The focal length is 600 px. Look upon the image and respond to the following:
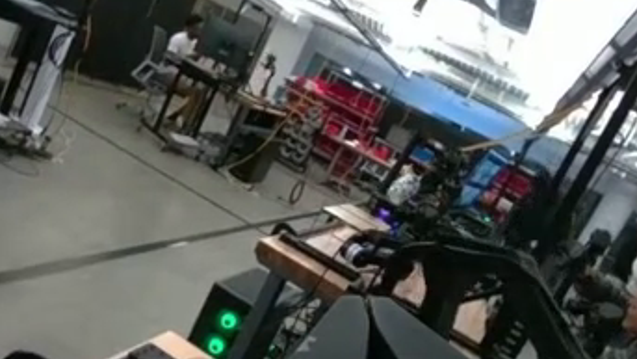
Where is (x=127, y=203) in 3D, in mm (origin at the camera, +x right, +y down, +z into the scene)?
(-1421, 184, 4467)

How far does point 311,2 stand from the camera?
6.143m

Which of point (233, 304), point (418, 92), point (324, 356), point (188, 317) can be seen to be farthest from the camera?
point (418, 92)

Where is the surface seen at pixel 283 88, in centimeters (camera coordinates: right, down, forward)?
(-37.3, -94.5, 641.8)

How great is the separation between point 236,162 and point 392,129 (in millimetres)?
1742

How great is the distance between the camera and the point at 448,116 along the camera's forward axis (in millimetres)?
5828

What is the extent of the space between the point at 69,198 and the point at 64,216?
345 millimetres

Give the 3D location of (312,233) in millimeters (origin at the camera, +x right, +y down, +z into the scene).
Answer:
(-22, 210, 2314)

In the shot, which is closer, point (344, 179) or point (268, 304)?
point (268, 304)

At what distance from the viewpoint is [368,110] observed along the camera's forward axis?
20.152 feet

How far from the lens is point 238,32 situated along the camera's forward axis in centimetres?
627.5

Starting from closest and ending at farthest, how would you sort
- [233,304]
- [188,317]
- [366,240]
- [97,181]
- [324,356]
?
[324,356], [366,240], [233,304], [188,317], [97,181]

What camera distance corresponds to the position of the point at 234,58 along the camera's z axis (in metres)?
6.319

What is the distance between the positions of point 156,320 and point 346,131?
143.85 inches

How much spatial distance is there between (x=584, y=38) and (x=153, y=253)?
13.341ft

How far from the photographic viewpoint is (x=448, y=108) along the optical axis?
5.836 metres

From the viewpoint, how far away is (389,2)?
592.5 cm

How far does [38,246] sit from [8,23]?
6.211ft

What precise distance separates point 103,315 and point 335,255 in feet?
4.437

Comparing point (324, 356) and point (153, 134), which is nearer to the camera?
point (324, 356)

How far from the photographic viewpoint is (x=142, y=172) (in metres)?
5.365

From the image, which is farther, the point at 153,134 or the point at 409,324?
the point at 153,134

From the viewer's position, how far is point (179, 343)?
3.361ft
